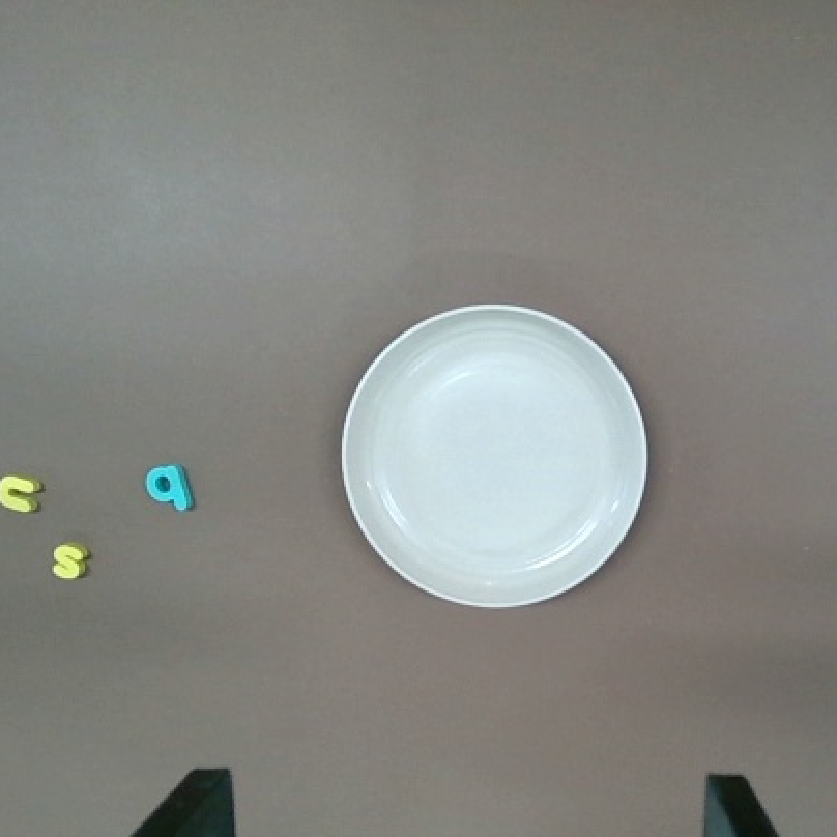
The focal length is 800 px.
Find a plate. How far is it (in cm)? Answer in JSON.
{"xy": [494, 450], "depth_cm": 54.1}
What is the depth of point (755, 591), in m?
0.56
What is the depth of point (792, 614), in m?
0.56
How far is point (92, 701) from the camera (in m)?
0.59
